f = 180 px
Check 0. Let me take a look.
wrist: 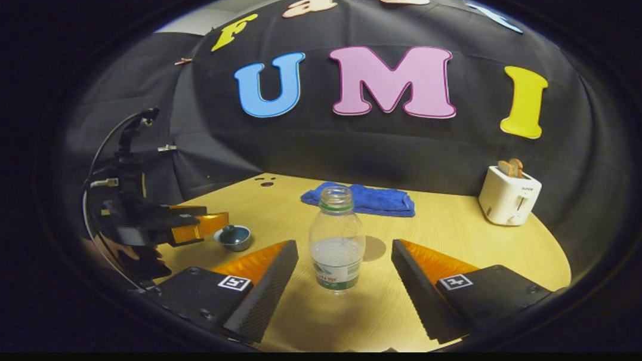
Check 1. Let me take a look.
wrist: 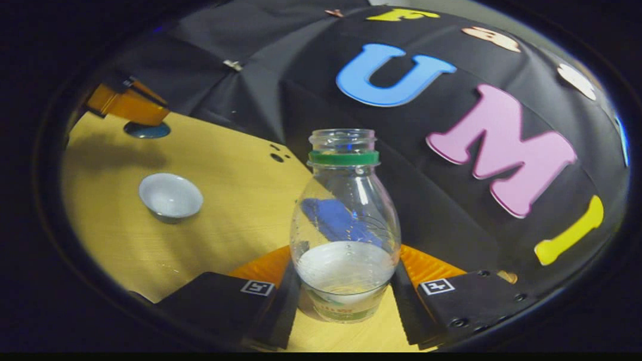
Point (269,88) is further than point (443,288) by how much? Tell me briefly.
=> 47.5 centimetres farther.
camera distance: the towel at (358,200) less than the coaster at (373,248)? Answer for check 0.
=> no
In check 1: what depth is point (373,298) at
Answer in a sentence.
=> I'd say 9.0 centimetres.
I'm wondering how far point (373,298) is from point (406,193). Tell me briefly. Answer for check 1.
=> ~42.0 centimetres
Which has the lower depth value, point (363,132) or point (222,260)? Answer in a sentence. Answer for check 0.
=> I'd say point (222,260).
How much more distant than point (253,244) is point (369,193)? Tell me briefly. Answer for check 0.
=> Roughly 22.6 centimetres.
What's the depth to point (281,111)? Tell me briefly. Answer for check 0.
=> About 61.1 centimetres.
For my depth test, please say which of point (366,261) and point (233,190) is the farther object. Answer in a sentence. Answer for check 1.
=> Point (233,190) is further away.
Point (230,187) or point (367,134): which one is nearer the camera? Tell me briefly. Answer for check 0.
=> Should be point (367,134).
